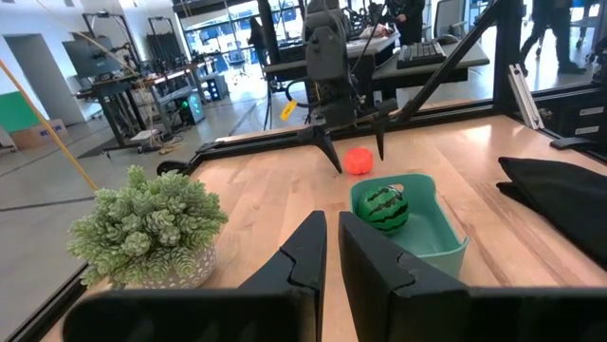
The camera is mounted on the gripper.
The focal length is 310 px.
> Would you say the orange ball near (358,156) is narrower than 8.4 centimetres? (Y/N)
Y
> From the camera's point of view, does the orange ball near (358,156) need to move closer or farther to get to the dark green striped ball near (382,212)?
closer
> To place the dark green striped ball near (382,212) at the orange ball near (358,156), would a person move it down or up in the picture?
up
